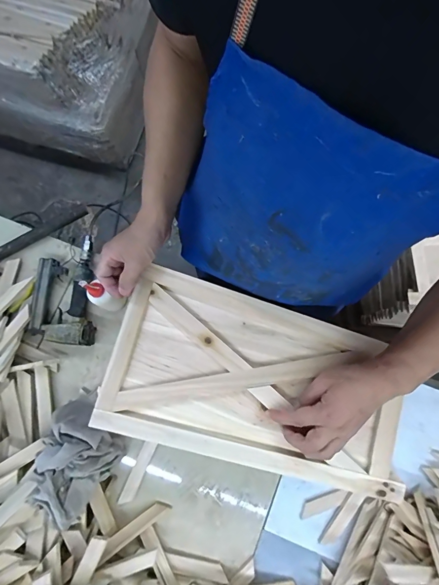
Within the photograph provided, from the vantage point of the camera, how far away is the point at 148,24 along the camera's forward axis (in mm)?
1236

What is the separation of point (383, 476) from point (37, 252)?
791 millimetres

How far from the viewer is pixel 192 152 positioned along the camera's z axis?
46.0cm

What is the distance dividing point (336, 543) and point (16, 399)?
28.17 inches

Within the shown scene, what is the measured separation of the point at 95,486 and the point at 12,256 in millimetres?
529

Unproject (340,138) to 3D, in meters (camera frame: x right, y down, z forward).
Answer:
(0.089, -0.114, 0.236)

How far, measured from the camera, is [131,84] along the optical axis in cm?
126.5

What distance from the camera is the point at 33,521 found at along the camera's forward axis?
539mm

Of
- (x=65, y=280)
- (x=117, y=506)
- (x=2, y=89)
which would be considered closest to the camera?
(x=117, y=506)

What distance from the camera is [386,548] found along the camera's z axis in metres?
0.600

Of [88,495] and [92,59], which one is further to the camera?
[92,59]

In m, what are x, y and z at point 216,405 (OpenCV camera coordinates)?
(-0.005, 0.169, 0.476)

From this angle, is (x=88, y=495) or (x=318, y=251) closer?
(x=318, y=251)

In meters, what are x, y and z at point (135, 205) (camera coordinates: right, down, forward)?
(-0.381, -0.397, 1.451)

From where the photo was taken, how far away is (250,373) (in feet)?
1.542

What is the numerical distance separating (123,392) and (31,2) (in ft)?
4.638

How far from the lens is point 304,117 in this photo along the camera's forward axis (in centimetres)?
23.5

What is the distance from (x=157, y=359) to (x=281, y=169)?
33.3cm

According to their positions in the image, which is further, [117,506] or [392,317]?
[392,317]

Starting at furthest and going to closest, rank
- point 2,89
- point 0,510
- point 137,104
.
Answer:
point 137,104 → point 2,89 → point 0,510

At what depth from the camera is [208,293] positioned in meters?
0.495

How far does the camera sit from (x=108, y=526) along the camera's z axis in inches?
24.62

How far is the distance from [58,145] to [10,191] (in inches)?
14.35
